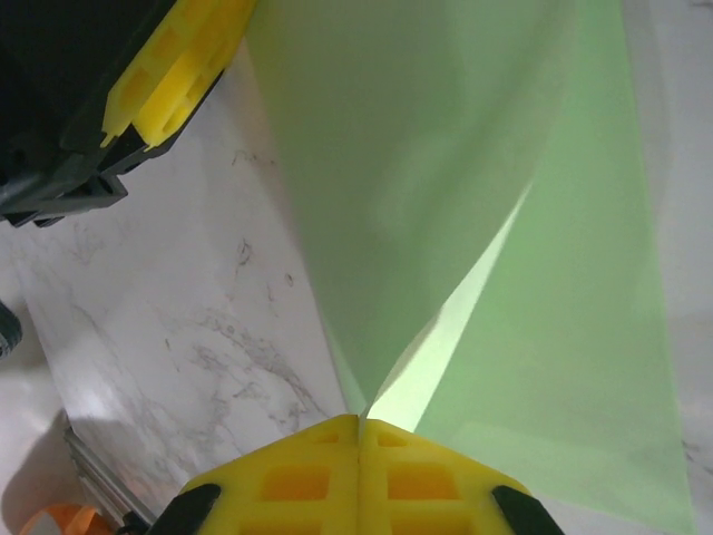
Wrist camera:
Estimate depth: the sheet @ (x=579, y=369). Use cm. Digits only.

9.9

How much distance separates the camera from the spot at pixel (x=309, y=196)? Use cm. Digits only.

13.9

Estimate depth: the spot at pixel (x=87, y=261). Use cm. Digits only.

30.7

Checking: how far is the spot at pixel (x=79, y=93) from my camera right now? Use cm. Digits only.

7.8

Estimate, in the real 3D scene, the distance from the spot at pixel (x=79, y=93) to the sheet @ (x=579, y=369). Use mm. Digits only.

116

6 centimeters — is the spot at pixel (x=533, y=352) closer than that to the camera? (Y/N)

N

